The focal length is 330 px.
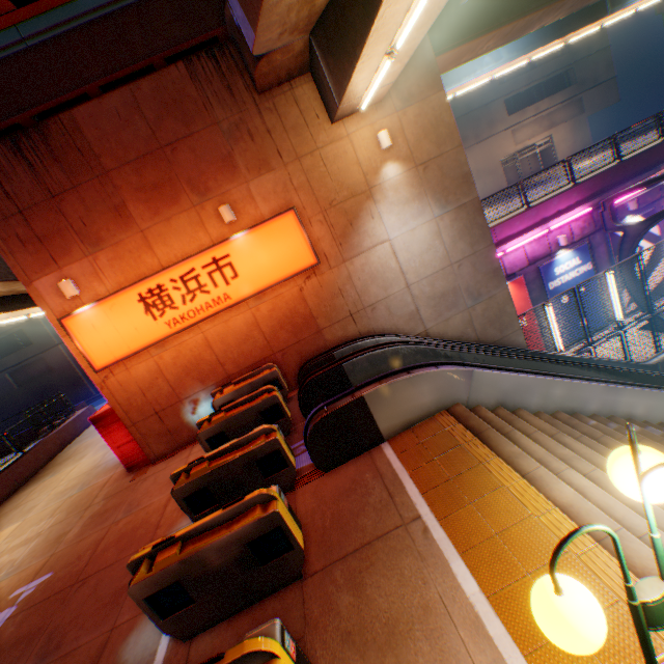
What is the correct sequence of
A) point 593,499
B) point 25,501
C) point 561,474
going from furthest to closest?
point 25,501 → point 561,474 → point 593,499

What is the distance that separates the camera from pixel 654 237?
15922 millimetres

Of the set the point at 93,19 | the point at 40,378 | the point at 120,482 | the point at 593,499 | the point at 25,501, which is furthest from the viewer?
the point at 40,378

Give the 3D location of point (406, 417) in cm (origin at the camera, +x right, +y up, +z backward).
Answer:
(134, -154, -598)

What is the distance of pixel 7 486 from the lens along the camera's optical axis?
13.2m

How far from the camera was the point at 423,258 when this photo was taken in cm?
1000

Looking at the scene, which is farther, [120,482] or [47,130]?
[120,482]

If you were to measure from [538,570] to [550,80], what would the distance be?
157ft

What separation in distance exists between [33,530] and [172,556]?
8.80 metres

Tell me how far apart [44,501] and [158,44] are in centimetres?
1394

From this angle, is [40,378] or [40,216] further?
[40,378]

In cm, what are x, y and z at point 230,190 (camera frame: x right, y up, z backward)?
(-267, 374, -876)

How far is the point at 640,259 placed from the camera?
11.5m

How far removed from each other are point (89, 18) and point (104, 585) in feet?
39.0

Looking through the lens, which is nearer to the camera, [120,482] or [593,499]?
[593,499]

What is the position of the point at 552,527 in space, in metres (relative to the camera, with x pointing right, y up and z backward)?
(2.30, -2.04, -3.47)

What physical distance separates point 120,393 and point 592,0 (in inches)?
937

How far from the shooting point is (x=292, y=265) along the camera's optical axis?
9.21 metres

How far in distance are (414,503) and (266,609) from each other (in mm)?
2243

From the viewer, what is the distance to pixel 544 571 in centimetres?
316

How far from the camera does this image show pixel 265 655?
2492mm

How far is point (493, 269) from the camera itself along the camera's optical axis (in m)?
10.4

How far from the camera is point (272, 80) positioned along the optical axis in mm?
8156
